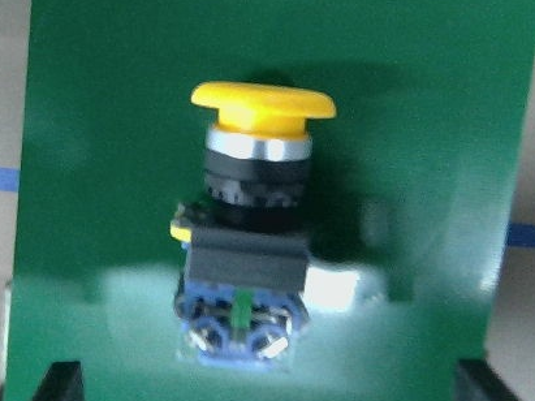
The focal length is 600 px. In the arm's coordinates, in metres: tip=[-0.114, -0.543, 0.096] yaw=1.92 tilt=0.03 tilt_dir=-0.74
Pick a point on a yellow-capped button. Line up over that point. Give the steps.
Yellow-capped button: at (270, 111)
Going straight down, the gripper lands at: (268, 355)
Offset right in the image ≈ 0.000 m
Offset up in the image ≈ 0.068 m
Image right, in the arm's axes = (cos(yaw), sin(yaw)) = (cos(1.92), sin(1.92)) = (-0.342, 0.940)
Image up, in the arm's axes = (-sin(yaw), cos(yaw)) = (-0.940, -0.342)
Move = offset right * image right + offset up * image up = 0.000 * (-0.342, 0.940) + 0.068 * (-0.940, -0.342) = (-0.064, -0.023) m
Goal = tip + move = (-0.114, -0.543) + (-0.064, -0.023) = (-0.178, -0.566) m
Length of the move = sqrt((-0.064)^2 + (-0.023)^2) = 0.068 m
Lined up before the move (within 0.02 m)? 0.068 >= 0.02, so no
